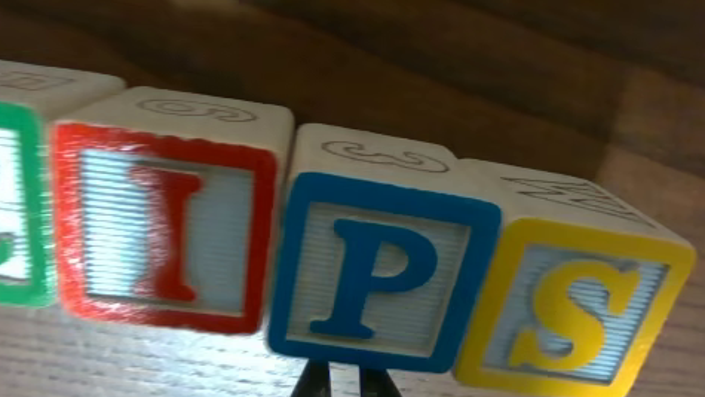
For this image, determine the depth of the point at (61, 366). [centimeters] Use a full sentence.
The point at (61, 366) sits 10.6 cm from the camera.
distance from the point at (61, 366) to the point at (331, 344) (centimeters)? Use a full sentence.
The distance from the point at (61, 366) to the point at (331, 344) is 7.4 cm.
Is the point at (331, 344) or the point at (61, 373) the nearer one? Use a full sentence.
Between the point at (61, 373) and the point at (331, 344), the nearer to the camera turns out to be the point at (331, 344).
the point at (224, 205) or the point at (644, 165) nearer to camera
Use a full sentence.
Between the point at (224, 205) and the point at (644, 165), the one more in the foreground is the point at (224, 205).
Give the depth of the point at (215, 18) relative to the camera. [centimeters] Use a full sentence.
Seen from the camera, the point at (215, 18) lies at a depth of 8.3 cm.
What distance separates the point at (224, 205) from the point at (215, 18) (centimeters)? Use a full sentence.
The direct distance between the point at (224, 205) and the point at (215, 18) works out to 3.9 cm.
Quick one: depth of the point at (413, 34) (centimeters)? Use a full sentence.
In camera coordinates, the point at (413, 34) has a depth of 8.7 cm.
